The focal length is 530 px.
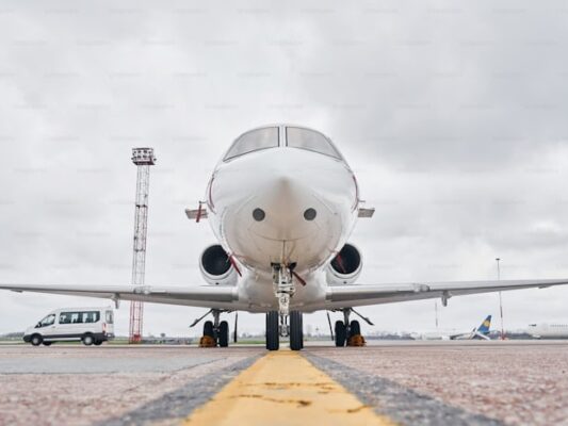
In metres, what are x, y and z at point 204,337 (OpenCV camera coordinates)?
(-2.36, 3.67, 15.67)

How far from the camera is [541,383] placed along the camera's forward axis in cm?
261

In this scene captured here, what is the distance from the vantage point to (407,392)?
2235 mm

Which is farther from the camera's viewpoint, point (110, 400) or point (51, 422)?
point (110, 400)

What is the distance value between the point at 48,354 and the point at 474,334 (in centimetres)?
7215

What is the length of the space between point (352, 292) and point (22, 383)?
32.9 ft

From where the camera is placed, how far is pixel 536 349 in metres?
8.27

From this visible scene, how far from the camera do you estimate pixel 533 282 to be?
1323 cm

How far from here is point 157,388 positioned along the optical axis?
2.44 metres

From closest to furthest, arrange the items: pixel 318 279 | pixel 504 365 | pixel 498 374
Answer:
pixel 498 374 < pixel 504 365 < pixel 318 279

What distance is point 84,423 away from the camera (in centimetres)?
157

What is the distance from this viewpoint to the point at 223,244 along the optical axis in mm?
8339

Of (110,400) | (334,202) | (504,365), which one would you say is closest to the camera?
(110,400)

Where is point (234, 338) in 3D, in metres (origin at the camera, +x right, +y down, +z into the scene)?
(-1.37, 3.51, 14.85)

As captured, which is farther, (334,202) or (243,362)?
(334,202)

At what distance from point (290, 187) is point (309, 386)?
3.57 metres

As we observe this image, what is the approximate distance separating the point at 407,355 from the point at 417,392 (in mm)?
4244

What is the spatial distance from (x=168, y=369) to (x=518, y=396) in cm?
234

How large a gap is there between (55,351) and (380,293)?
729 centimetres

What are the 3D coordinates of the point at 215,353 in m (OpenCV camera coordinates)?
(-0.99, 2.04, 7.73)

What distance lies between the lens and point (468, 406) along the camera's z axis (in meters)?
1.86

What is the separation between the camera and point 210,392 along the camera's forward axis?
7.43 ft
